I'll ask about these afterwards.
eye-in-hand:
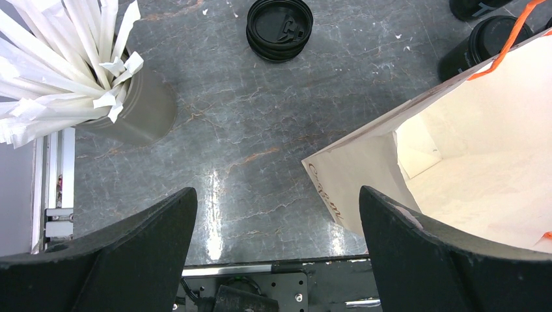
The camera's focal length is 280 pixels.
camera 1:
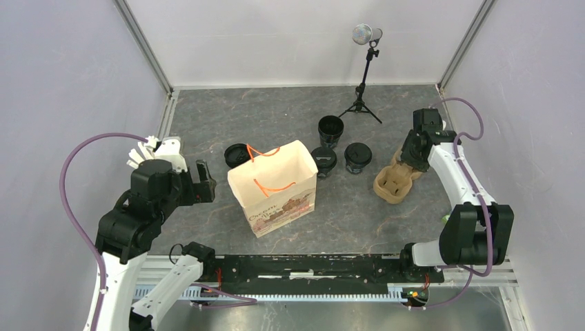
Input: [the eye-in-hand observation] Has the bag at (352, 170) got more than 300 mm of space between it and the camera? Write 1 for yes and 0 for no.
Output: 0
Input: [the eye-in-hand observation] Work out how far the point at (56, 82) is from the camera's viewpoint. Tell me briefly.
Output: Close to 206 mm.
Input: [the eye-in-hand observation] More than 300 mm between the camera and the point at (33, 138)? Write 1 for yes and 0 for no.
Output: 0
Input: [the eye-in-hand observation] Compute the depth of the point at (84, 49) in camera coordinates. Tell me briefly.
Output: Roughly 232 mm.
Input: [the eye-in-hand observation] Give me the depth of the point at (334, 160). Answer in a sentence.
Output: That's 284 mm.
